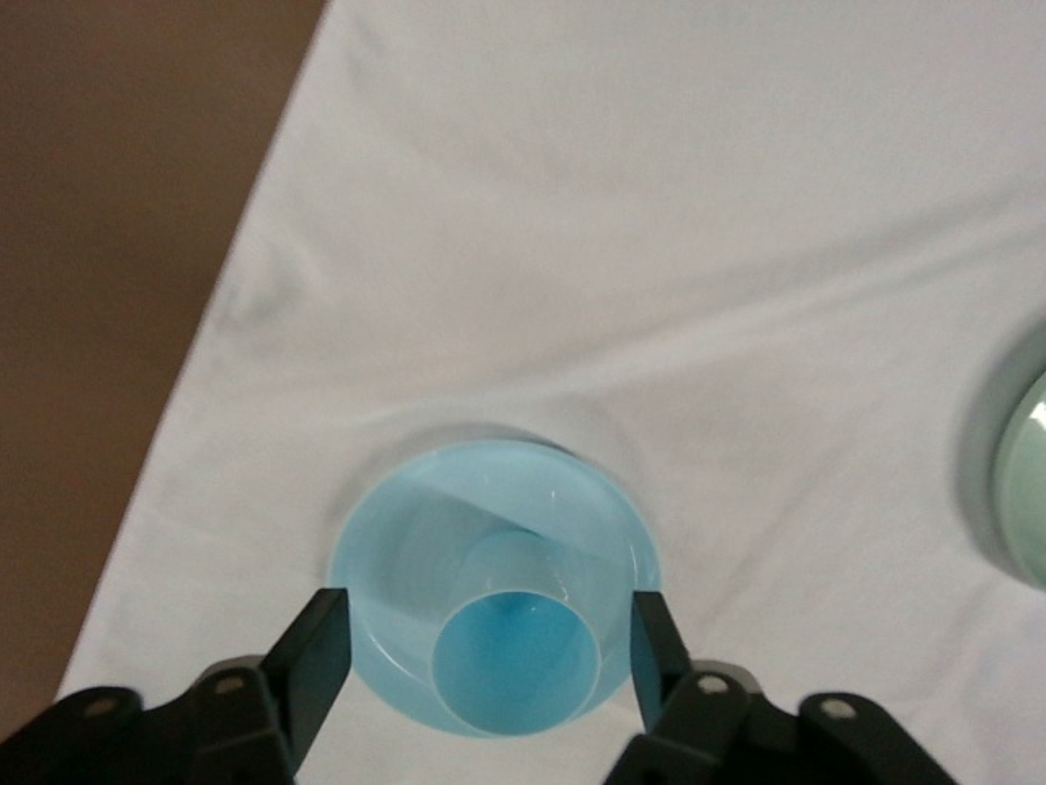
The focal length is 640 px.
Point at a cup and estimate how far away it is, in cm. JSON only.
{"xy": [514, 664], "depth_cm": 33.1}
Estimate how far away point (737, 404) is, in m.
0.345
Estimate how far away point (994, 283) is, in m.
0.333
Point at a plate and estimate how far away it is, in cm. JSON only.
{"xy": [393, 542], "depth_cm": 35.2}
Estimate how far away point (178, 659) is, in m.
0.373
